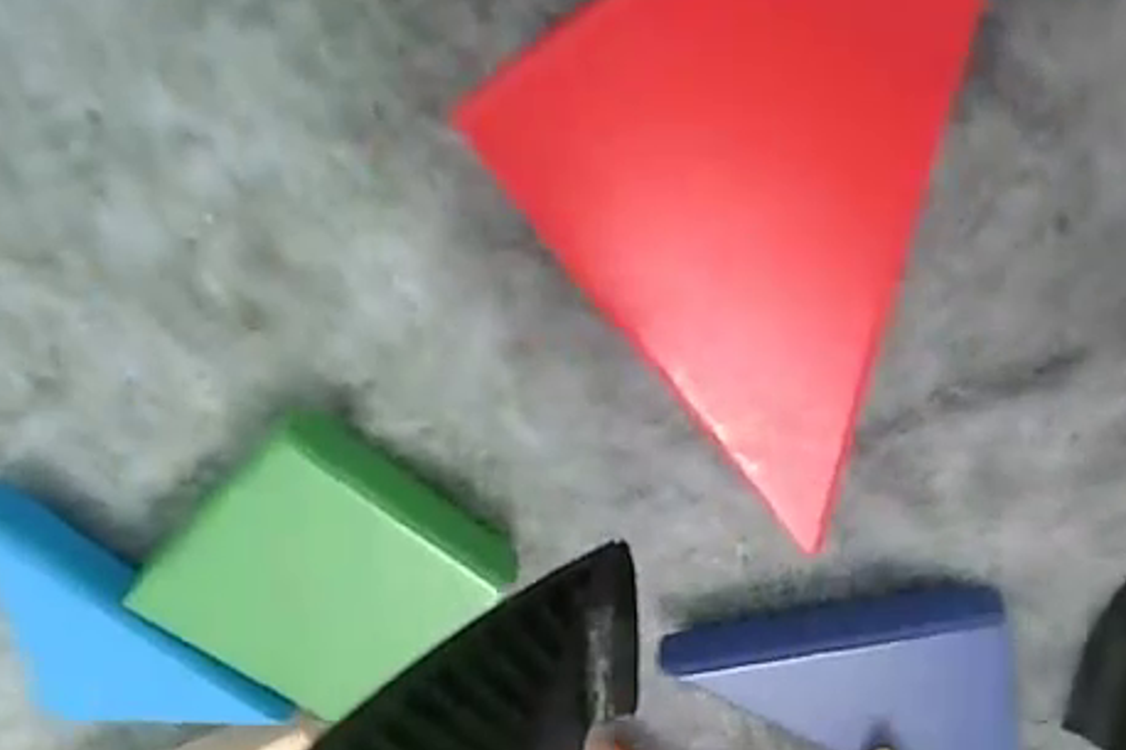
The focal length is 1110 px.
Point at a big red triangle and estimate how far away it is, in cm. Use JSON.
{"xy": [758, 188], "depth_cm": 11.7}
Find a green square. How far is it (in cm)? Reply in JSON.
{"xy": [311, 566], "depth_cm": 14.0}
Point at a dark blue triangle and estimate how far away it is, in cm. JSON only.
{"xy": [856, 675], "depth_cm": 15.7}
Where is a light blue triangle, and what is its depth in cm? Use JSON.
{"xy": [57, 613], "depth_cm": 14.2}
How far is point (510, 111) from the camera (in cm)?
11.2
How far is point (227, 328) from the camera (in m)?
0.132
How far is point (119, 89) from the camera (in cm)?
11.7
